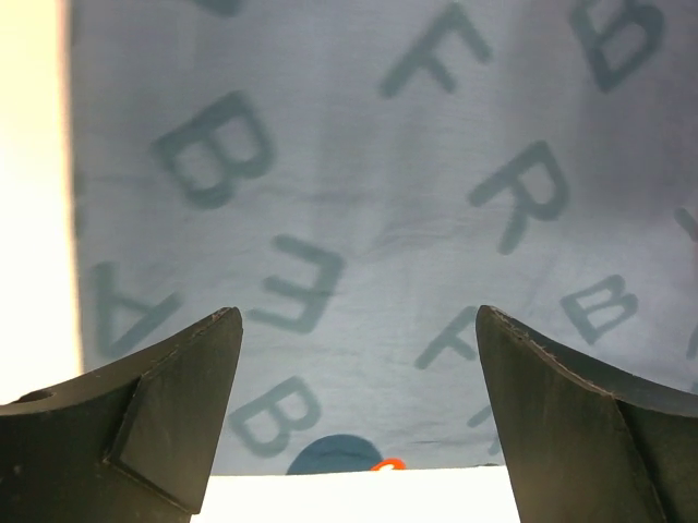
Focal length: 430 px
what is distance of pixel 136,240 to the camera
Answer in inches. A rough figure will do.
9
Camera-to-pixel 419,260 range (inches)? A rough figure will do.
10
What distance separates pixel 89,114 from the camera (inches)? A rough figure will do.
8
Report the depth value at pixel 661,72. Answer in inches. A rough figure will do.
10
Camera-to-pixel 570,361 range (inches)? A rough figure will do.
4
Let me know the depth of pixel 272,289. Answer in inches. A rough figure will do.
10
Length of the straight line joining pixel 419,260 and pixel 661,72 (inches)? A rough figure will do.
7
